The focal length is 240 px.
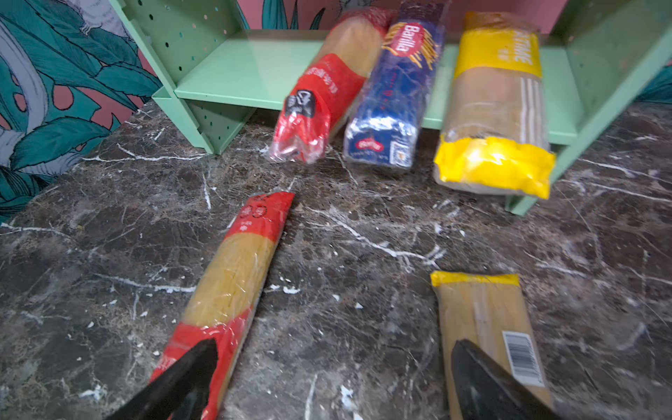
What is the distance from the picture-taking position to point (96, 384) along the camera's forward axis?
26.3 centimetres

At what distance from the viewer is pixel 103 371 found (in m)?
0.270

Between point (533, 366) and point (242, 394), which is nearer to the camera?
point (533, 366)

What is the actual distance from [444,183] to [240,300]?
0.781 feet

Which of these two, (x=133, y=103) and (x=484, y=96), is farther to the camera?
(x=133, y=103)

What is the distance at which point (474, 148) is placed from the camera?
17.6 cm

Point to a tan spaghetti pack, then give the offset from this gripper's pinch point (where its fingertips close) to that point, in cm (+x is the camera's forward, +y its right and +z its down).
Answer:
(483, 316), offset (13.8, 14.9, 4.2)

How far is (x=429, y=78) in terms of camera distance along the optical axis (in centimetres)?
21.9

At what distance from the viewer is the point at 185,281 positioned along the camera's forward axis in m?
0.319

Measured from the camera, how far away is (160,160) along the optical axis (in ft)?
1.529

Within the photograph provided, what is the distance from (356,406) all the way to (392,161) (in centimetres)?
21.9

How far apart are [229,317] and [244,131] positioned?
35.7 centimetres

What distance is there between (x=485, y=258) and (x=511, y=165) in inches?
6.32

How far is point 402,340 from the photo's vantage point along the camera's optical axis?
25.3 centimetres

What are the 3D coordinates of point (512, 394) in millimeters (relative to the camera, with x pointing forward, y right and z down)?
(62, 47, 44)

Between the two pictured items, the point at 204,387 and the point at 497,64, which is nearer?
the point at 204,387

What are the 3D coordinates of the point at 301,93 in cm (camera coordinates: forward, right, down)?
(20.6, -2.7, -10.1)

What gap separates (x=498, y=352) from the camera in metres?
0.213
